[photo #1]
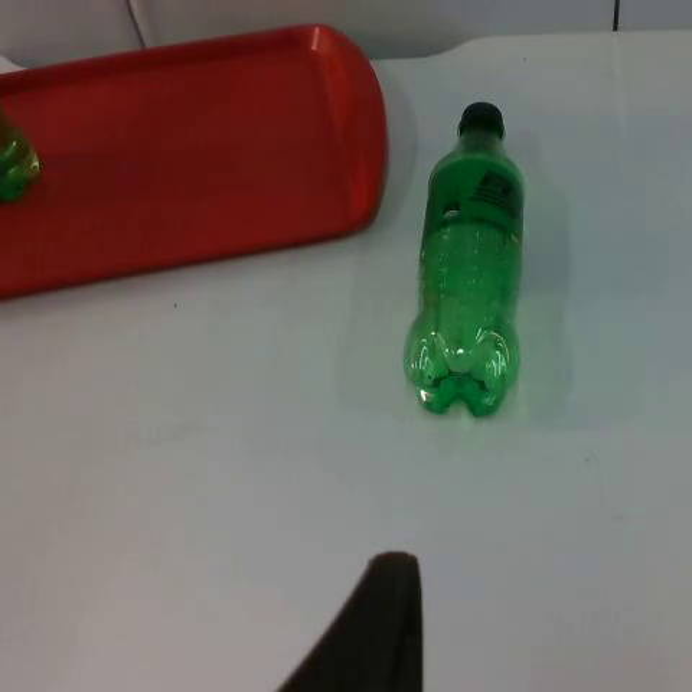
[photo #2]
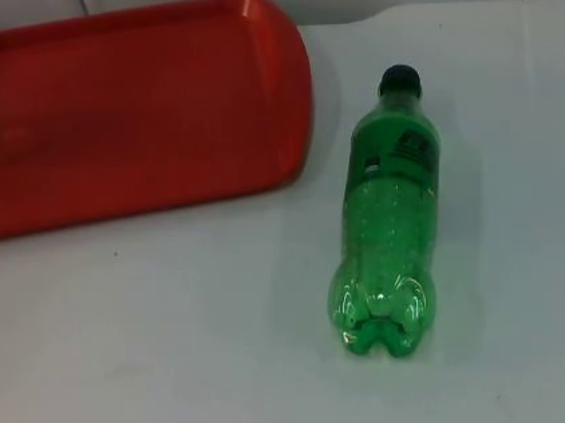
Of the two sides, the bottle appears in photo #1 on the right.
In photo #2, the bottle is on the right.
